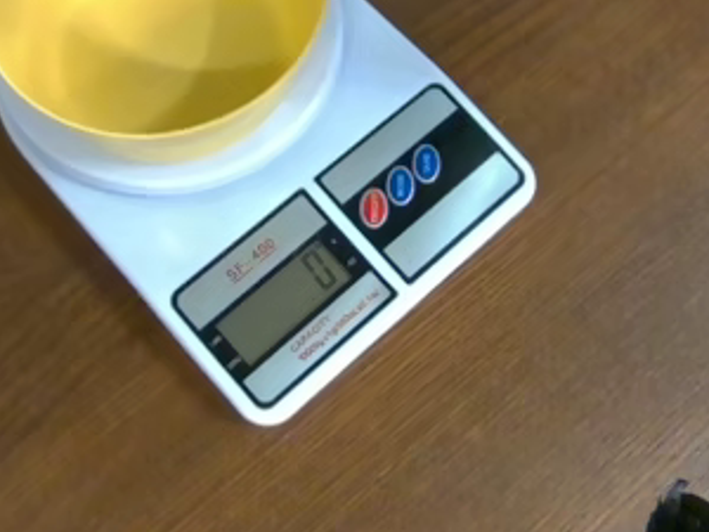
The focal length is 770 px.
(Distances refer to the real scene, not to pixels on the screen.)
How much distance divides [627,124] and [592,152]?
22mm

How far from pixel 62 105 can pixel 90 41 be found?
0.031m

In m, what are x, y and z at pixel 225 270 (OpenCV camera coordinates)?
(-0.049, 0.002, 0.289)

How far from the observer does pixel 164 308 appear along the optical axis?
0.926 ft

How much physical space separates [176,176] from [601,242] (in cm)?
17.6

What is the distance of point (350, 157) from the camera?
1.006 ft

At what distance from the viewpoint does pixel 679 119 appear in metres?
0.348

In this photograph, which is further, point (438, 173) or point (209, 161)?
point (438, 173)

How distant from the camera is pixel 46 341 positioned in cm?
29.7

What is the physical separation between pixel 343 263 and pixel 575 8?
0.173 m

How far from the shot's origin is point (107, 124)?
0.281m

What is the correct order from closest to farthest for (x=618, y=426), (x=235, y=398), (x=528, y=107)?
(x=235, y=398)
(x=618, y=426)
(x=528, y=107)

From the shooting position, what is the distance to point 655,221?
0.332m

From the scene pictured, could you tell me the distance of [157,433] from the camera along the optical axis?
289 mm

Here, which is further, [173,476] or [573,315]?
[573,315]

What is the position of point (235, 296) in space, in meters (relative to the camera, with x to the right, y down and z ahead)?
(-0.045, 0.011, 0.287)

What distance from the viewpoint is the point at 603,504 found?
0.294 m

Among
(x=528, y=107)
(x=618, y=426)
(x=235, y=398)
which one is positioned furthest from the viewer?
(x=528, y=107)

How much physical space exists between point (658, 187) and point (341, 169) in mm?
139

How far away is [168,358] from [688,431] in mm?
204

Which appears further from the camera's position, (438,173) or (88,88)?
(438,173)

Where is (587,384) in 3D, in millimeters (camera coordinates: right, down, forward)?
(90, 46, 308)

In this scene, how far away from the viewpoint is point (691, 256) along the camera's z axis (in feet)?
1.078
